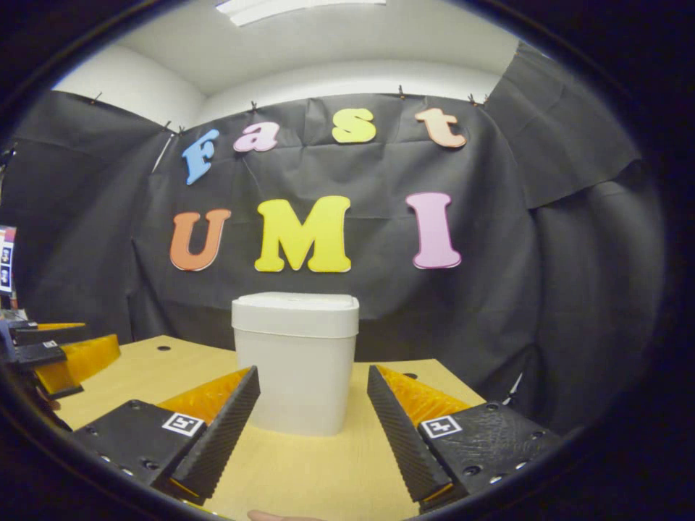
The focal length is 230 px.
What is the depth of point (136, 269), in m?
0.89
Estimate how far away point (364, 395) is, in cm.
50.2
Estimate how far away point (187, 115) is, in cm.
102.0
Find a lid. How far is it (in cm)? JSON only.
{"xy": [295, 311], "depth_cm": 32.1}
